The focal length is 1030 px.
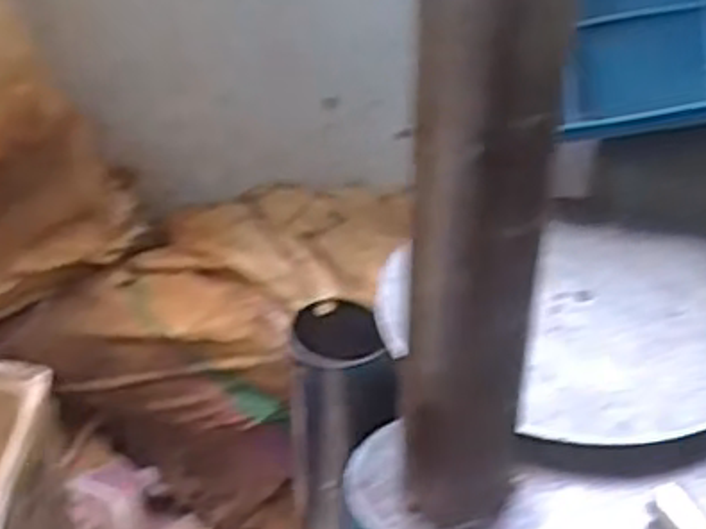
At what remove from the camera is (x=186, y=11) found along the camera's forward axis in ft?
3.59

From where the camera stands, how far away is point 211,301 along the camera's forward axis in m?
1.01

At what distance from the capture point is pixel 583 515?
1.785 feet

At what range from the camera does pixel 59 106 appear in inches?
39.58

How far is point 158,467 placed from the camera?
3.277 ft

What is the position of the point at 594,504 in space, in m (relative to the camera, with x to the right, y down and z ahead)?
(0.133, 0.133, 0.546)

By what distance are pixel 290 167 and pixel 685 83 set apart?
528 millimetres

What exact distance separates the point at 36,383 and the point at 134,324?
34.2 centimetres

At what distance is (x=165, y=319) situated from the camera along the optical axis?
998 mm

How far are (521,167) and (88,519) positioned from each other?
1.956ft

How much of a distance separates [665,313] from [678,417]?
0.10 metres

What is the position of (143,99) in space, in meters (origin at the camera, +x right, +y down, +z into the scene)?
(-0.206, -0.166, 1.117)

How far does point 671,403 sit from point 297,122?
648 mm

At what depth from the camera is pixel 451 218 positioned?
446 mm

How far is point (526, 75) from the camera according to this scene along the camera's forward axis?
410 millimetres

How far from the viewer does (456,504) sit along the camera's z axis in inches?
21.31

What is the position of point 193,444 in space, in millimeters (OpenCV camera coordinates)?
(-147, 172, 1002)

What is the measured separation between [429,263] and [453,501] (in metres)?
0.15
